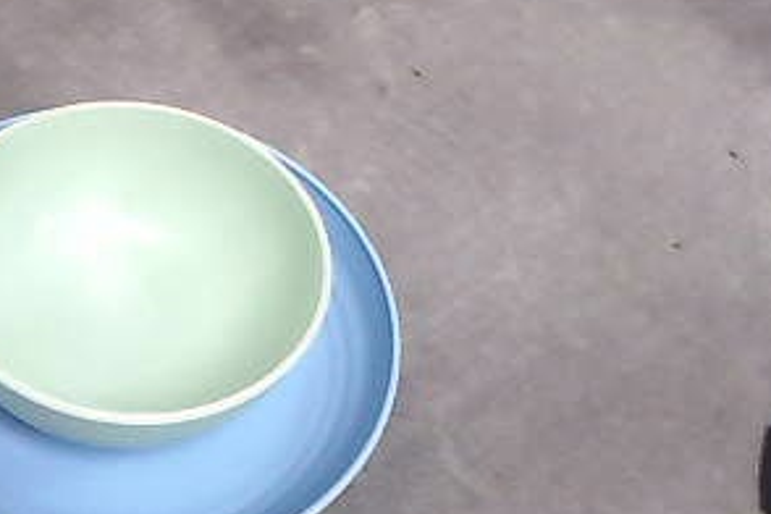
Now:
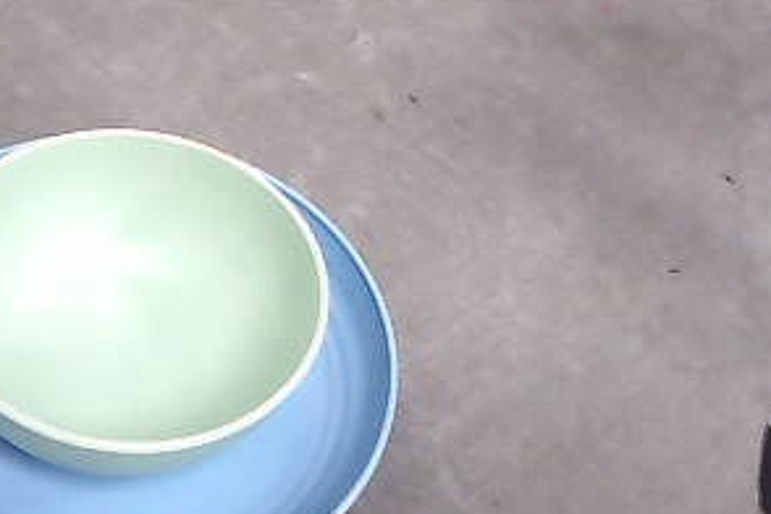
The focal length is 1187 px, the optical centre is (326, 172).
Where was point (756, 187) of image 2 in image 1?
[760, 163]
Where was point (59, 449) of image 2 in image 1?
[61, 421]
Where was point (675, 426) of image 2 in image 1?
[677, 401]
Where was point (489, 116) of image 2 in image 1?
[492, 91]
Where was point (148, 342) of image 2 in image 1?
[150, 315]
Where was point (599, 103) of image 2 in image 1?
[603, 78]
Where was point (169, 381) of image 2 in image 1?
[171, 354]
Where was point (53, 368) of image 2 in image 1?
[55, 340]
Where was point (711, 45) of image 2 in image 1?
[717, 21]
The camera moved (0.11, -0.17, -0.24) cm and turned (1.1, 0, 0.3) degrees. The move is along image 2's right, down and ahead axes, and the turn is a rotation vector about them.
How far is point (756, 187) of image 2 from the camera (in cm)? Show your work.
Match in image 1: (760, 163)
Lens distortion: small
With the camera's turn undone = (760, 163) rotated by (-1.1, 0, -0.3) degrees = (760, 184)
Parallax in x = 760 - 756 = 4 px, too small to triangulate
Depth by eye ≈ 59.9 cm
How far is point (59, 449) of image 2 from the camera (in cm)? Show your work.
Match in image 1: (61, 421)
Lens distortion: small
With the camera's turn undone = (61, 421) rotated by (-1.1, 0, -0.3) degrees = (61, 446)
Parallax in y = 446 - 449 = -3 px, too small to triangulate
Depth by eye ≈ 38.4 cm
